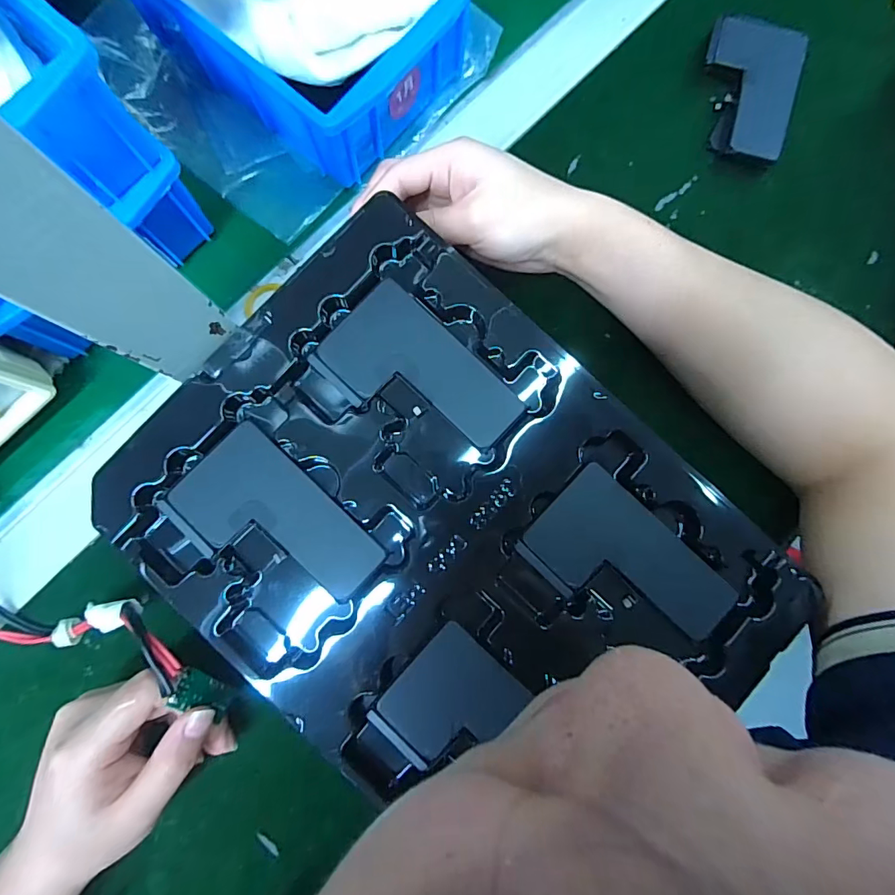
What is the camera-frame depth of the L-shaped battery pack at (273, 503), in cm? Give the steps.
Edges: (204, 458), (350, 598)
Actual span parallel to the image plane ~ 9.6 cm
Apparent span = sqrt((350 - 204)**2 + (598 - 458)**2) = 202 px
Focal length ~ 470 px
Depth = focal length * actual span / apparent span = 470 * 9.6 / 202 = 22.3 cm
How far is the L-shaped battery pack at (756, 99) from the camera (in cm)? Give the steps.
Edges: (756, 18), (756, 161)
Actual span parallel to the image plane ~ 9.5 cm
Apparent span = 161 - 18 = 143 px
Depth = focal length * actual span / apparent span = 470 * 9.5 / 143 = 31.2 cm
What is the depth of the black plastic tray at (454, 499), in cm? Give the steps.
Edges: (279, 284), (741, 705)
Actual span parallel to the image plane ~ 29.6 cm
Apparent span = sqrt((741 - 279)**2 + (705 - 284)**2) = 625 px
Depth = focal length * actual span / apparent span = 470 * 29.6 / 625 = 22.3 cm
